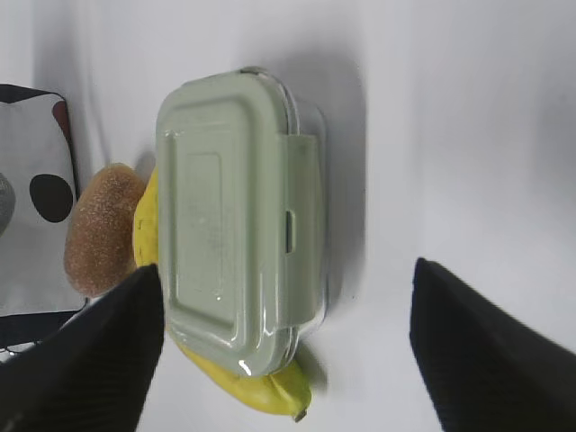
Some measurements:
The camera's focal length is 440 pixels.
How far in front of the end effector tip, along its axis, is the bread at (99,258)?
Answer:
0.190 m
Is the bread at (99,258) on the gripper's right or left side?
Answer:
Left
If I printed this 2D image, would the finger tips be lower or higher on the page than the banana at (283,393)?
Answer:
Higher
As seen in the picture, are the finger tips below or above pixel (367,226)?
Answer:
Below
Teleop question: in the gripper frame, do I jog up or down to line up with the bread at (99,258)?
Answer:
Down
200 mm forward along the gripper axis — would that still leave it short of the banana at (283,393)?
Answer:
Nope
